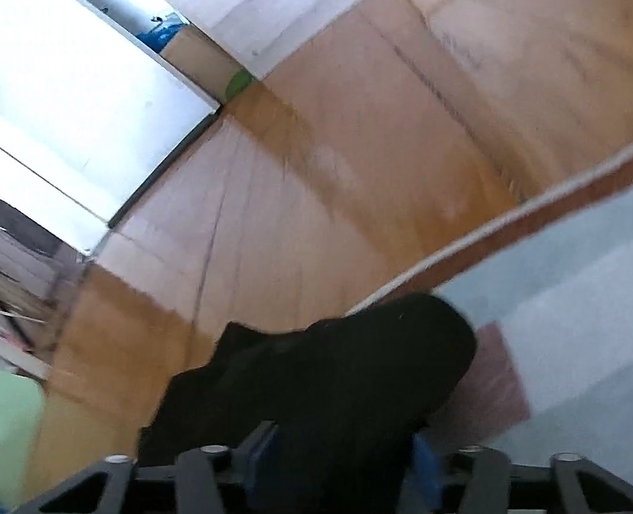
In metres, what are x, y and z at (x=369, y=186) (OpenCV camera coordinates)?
(0.045, -0.061, 0.377)

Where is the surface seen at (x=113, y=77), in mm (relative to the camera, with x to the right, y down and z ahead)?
(-623, -580, 1193)

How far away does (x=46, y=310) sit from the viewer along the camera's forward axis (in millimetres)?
1107

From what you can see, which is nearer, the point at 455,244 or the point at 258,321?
the point at 455,244

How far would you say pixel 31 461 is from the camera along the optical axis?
0.50 metres

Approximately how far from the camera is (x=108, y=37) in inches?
43.20

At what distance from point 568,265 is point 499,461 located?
15.1 cm

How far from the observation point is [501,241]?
24.0 cm

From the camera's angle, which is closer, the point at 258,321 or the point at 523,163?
the point at 523,163

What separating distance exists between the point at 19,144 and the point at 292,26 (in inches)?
44.31

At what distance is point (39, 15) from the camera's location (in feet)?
3.35

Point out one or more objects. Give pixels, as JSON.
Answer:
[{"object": "black garment", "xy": [341, 371]}]

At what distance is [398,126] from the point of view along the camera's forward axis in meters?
0.43

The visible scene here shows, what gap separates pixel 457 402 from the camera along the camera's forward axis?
0.607ft

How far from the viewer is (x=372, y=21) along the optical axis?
89.3 centimetres

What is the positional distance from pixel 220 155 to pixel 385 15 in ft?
1.59

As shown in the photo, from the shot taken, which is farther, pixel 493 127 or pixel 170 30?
pixel 170 30

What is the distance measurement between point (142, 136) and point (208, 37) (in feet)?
1.31
